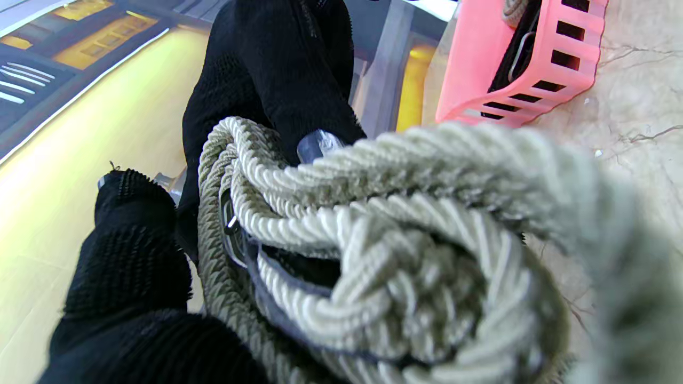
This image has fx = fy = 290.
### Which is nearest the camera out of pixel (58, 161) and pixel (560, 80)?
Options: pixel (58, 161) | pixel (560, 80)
pixel (560, 80)

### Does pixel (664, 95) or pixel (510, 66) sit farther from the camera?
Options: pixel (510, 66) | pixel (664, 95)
pixel (510, 66)

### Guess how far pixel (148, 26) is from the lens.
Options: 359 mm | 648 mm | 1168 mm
648 mm

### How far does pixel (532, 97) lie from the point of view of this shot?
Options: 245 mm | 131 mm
245 mm

